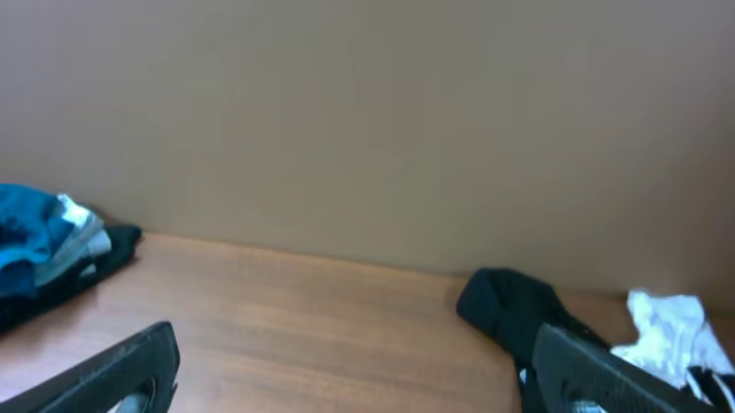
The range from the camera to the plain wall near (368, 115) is 21.1 inches.
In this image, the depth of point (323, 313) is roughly 22.7 inches.
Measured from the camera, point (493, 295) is 21.6 inches away.
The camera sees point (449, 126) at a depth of 20.6 inches.
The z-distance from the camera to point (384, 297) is 24.0 inches.
